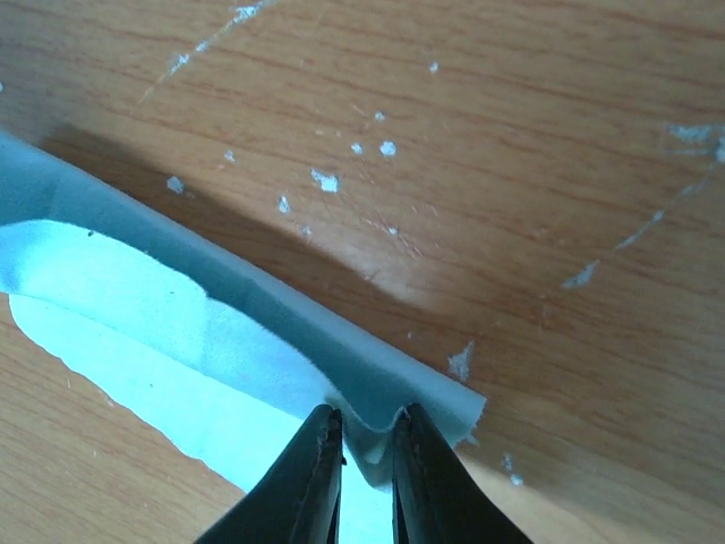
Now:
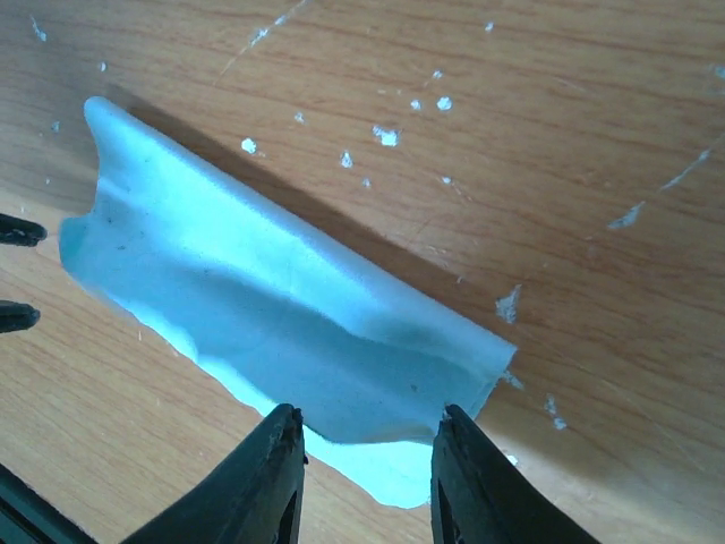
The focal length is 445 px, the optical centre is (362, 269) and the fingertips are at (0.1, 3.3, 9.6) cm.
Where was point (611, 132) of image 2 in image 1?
[565, 187]
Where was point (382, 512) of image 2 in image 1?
out of view
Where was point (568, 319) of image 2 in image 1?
[523, 377]
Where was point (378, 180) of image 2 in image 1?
[320, 229]
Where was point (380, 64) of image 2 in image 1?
[316, 101]
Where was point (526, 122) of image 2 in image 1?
[476, 173]
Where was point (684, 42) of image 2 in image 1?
[639, 96]
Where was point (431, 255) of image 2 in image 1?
[379, 309]
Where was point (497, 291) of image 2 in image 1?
[450, 348]
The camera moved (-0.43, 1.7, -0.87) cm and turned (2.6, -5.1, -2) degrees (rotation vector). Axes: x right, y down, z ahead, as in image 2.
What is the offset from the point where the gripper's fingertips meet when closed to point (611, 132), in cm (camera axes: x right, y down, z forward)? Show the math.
Match in image 1: (565, 187)
Lens distortion: small
Corrected for the turn = (565, 187) rotated by (-2.6, 5.1, 2) degrees = (616, 213)
Shift in y = 213 − 132 = 81 px
Pixels from centre = 213 − 269 = -56 px
Depth = (focal length × move down − pixels from centre × move ahead) / shift = (445 × 1.7 − (-56) × (-0.87)) / 81 = (756.5 − 48.72) / 81 = 707.78 / 81 = 8.7 cm
Right of the camera = (x − centre x) × depth / focal length = (611 − 362) × 8.7 / 445 = 4.9 cm
Down from the camera = (y − centre y) × depth / focal length = (132 − 269) × 8.7 / 445 = -2.7 cm
From the fingertips = (right, down, depth) − fingertips = (4.9, -2.7, 8.7) − (0.1, 3.3, 9.6) = (4.8, -6.0, -0.9) cm
Between the fingers? no
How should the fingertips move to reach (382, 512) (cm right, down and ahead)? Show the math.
Match in image 1: out of view, so can't triangulate
Estimated depth ≈ 12.7 cm
Right of the camera = (x − centre x) × depth / focal length = (382 − 362) × 12.7 / 445 = 0.6 cm
Down from the camera = (y − centre y) × depth / focal length = (512 − 269) × 12.7 / 445 = 6.9 cm
From the fingertips = (right, down, depth) − fingertips = (0.6, 6.9, 12.7) − (0.1, 3.3, 9.6) = (0.5, 3.6, 3.1) cm
Between the fingers? no
